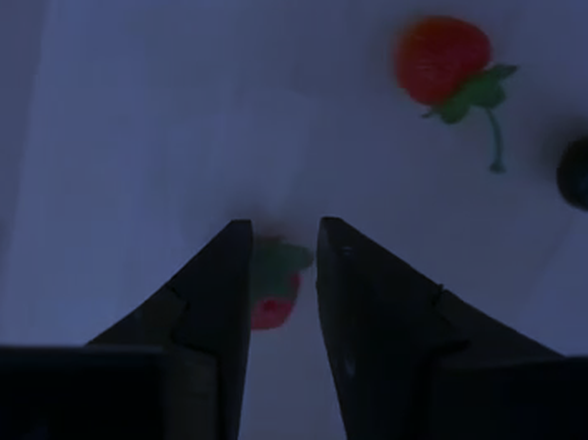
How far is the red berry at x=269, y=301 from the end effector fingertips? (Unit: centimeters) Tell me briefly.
7.8cm, roughly.
